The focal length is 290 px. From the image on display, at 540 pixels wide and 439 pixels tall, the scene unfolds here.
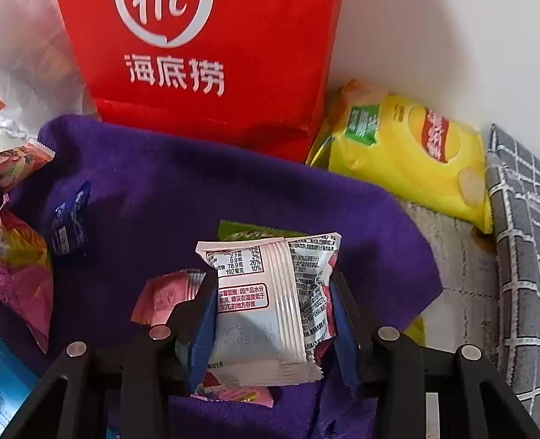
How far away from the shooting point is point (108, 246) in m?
0.199

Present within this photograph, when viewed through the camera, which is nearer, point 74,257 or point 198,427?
point 198,427

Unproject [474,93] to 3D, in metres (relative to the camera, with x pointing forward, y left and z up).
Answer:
(0.224, -0.218, 0.130)

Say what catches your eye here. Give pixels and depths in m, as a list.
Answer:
- white packet [269,304]: 0.102 m
- red bag [199,7]: 0.134 m
- yellow chip bag [403,155]: 0.214 m
- small blue packet [70,222]: 0.183 m

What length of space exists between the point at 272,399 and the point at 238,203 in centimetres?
14.4

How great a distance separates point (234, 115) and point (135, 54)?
0.314 feet

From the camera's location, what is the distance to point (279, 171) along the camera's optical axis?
209 millimetres

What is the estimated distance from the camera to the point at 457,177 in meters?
0.213

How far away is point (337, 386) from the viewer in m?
0.137

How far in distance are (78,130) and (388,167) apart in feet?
0.973

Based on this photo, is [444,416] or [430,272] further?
[430,272]

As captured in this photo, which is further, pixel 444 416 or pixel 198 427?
pixel 198 427

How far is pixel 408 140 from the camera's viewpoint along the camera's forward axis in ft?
0.713

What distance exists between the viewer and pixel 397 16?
19.0 cm

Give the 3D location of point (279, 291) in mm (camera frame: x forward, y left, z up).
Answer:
(105, -3, -27)

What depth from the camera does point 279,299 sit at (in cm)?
10.3

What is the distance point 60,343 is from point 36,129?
25.1 centimetres

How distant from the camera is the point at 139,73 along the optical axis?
7.58 inches
